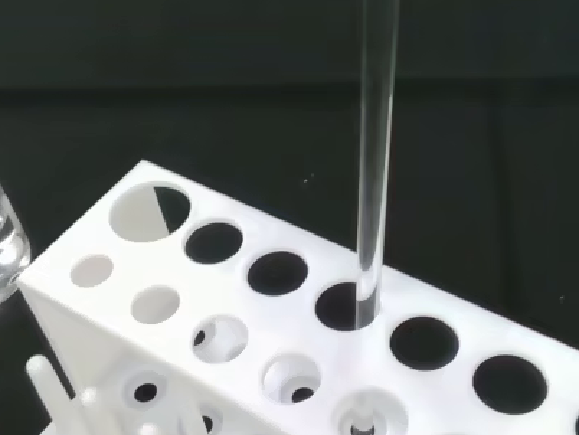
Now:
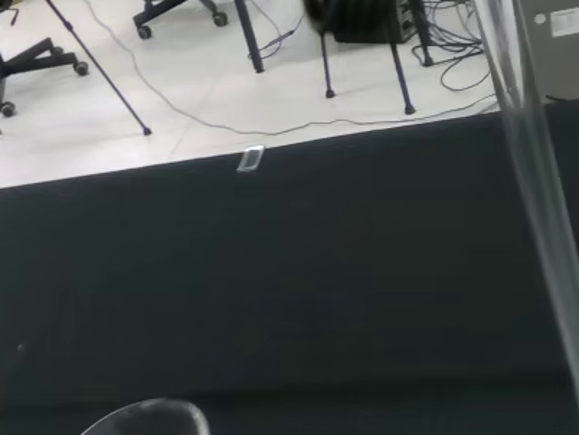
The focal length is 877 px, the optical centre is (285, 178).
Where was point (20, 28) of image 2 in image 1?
out of view
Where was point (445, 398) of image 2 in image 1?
[225, 105]
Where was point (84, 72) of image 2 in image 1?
out of view
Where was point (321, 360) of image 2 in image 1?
[113, 66]
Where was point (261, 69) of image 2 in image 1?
out of view
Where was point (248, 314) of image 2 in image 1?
[45, 18]
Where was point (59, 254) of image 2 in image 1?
out of view
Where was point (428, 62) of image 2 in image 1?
out of view
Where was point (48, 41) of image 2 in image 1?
out of view
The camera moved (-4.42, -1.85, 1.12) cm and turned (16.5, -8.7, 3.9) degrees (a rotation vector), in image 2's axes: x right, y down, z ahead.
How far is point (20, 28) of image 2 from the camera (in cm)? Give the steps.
In image 1: out of view, so can't triangulate
Depth ≈ 464.1 cm
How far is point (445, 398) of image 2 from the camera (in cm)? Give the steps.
In image 1: (225, 105)
Lens distortion: small
Corrected for the turn = (225, 105) rotated by (-16.5, 8.7, -3.9) degrees = (363, 360)
Disparity in x = 363 − 445 = -82 px
Pixels from centre = 363 − 285 = 78 px
Depth = (focal length × move right − pixels from centre × move ahead) / disparity = (877 × (-4.42) − 78 × 1.12) / (-82) = (-3876.34 − 87.36) / (-82) = -3963.7 / (-82) = 48.3 cm
